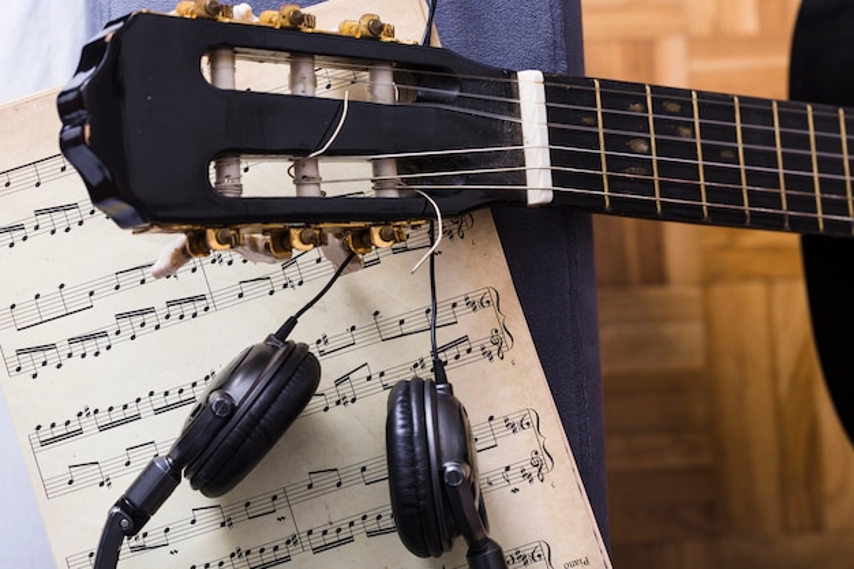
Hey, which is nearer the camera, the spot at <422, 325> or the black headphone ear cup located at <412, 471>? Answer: the black headphone ear cup located at <412, 471>
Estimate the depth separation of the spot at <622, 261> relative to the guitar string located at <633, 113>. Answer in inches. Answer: 12.1 in
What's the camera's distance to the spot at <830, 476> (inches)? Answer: 37.8 in
